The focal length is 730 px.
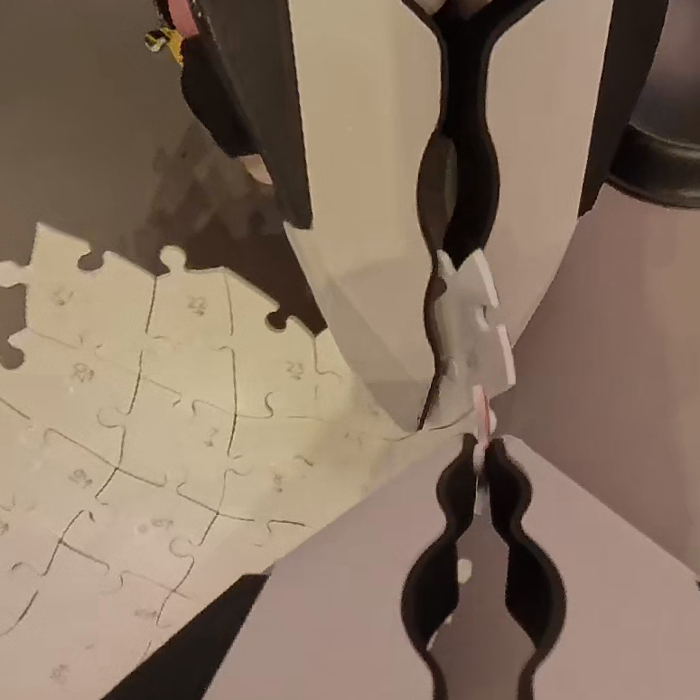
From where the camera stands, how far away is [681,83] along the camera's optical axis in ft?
0.70

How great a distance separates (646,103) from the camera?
215 millimetres

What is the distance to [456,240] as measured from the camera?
0.17 meters

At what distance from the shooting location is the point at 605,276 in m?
0.21

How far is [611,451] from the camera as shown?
7.50 inches

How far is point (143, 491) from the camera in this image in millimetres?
193

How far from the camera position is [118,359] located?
0.660 ft

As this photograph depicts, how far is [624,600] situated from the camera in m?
0.08

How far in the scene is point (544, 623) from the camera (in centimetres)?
9.2

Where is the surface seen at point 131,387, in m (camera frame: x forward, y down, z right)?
(0.200, 0.013, -0.053)
